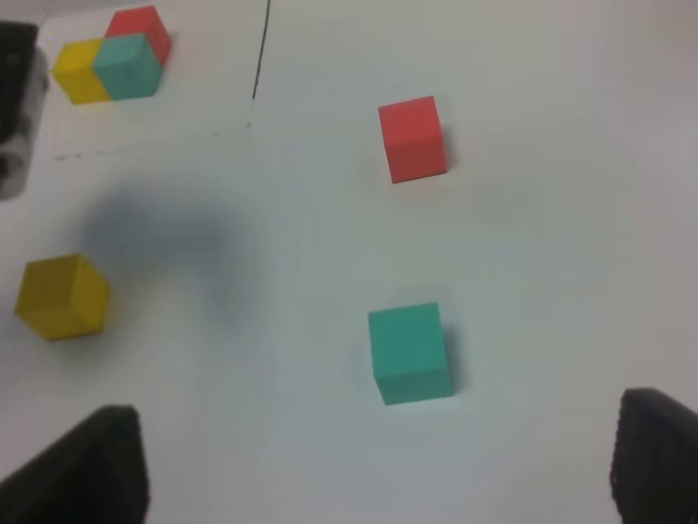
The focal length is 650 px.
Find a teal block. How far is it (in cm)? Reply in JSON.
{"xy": [409, 352], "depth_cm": 34.9}
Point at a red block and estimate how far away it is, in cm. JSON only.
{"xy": [411, 137], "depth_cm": 44.7}
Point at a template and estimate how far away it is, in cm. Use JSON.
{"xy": [109, 60], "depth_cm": 56.9}
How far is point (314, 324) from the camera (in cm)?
41.0
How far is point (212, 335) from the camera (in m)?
0.42
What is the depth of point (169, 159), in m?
0.54
